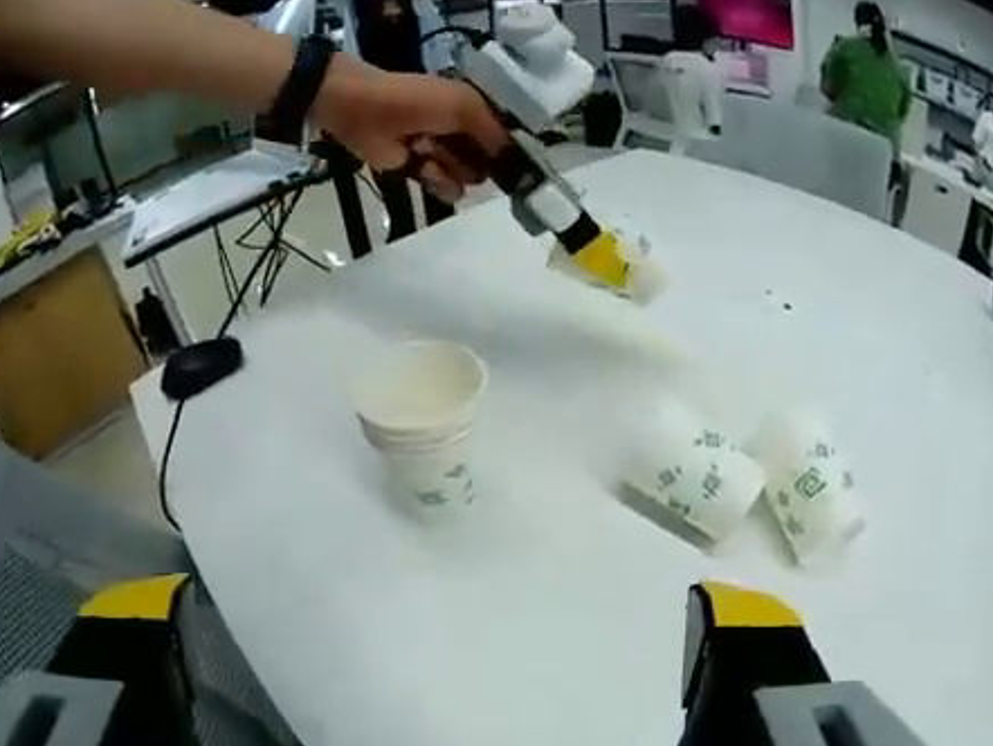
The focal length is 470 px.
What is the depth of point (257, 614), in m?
0.250
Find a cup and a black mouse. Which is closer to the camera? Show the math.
Cup: at (418, 394), depth ≈ 25.5 cm
Black mouse: at (194, 367), depth ≈ 44.5 cm
Compare the depths: 25.5 < 44.5
Closer: cup
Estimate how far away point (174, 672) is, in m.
0.063
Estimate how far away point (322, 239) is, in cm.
259.2
